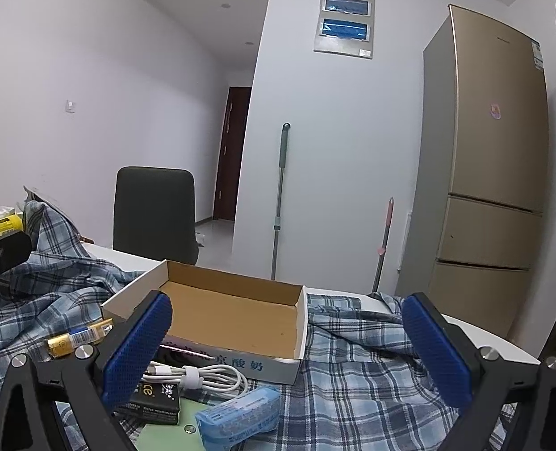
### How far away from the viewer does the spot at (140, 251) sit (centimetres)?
~113 centimetres.

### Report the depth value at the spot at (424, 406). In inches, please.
~8 inches.

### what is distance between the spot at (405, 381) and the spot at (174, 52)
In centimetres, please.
~322 centimetres.

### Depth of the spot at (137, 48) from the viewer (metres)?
~1.83 metres.

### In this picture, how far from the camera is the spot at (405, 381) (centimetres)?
~27 centimetres.

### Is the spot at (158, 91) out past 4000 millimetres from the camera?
No.

